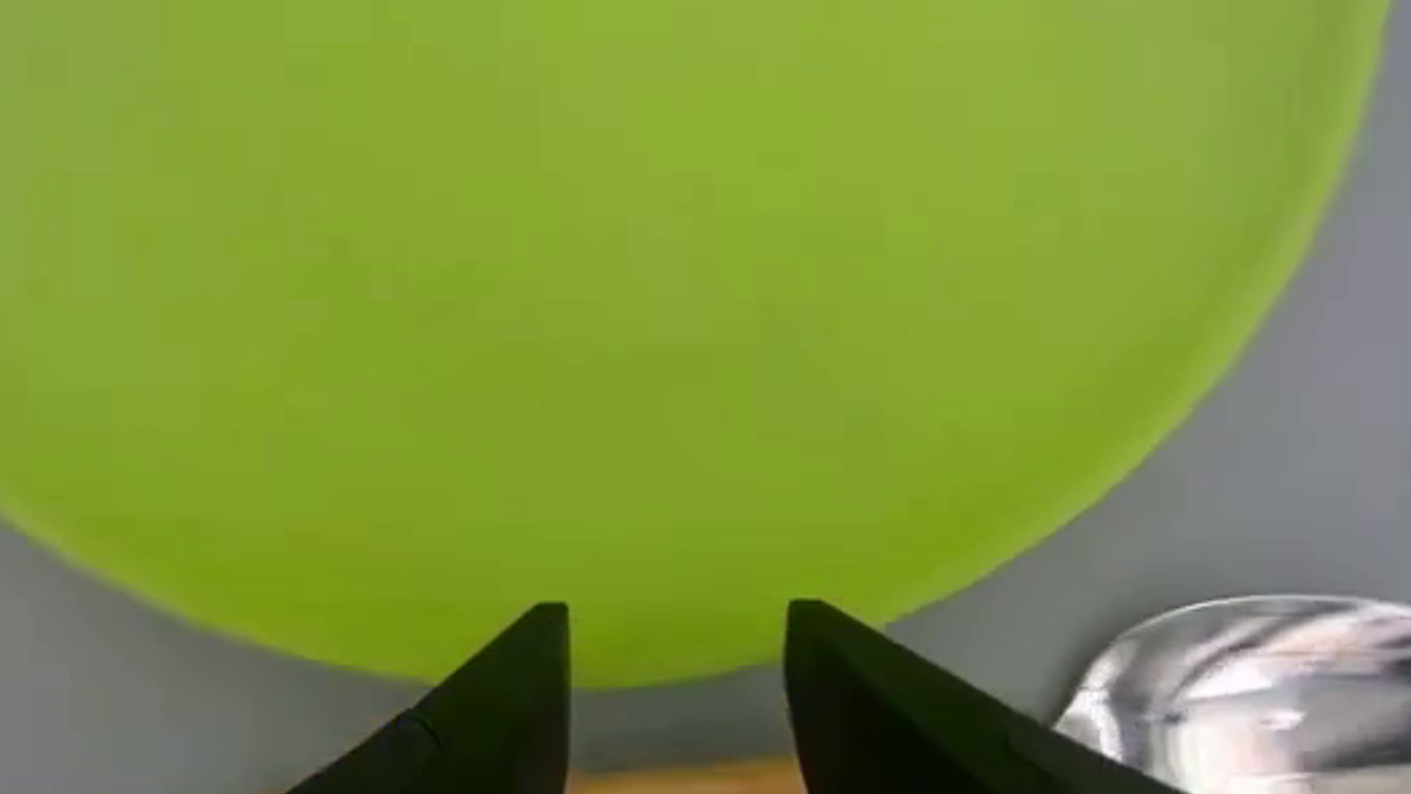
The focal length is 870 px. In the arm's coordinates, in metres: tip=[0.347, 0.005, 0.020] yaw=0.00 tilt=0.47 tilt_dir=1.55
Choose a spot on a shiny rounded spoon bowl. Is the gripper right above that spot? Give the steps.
Shiny rounded spoon bowl: pixel (1267, 704)
Spot straight below the gripper: (663, 628)
Error right in the picture: about 0.096 m
Error up in the picture: about -0.012 m
Picture right, in the arm's axes = (cos(yaw), sin(yaw)) = (cos(0.00), sin(0.00)) = (1.000, 0.000)
Picture up, in the arm's axes = (-sin(yaw), cos(yaw)) = (0.000, 1.000)
Move = error right * picture right + error up * picture up = 0.096 * (1.000, 0.000) + (-0.012) * (0.000, 1.000) = (0.096, -0.012) m
New position = tip + move = (0.347, 0.005) + (0.096, -0.012) = (0.443, -0.007) m
Length of the move = sqrt(0.096^2 + (-0.012)^2) = 0.097 m
Lined up (within 0.02 m)? 0.097 >= 0.02, so no
